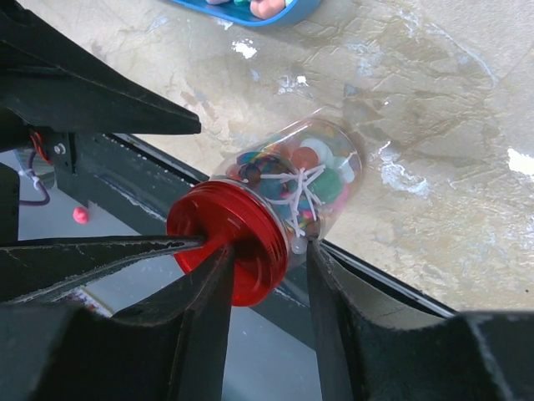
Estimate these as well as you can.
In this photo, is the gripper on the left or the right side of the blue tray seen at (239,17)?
right

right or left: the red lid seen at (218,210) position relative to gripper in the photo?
left

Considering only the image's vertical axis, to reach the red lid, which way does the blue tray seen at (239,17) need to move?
down

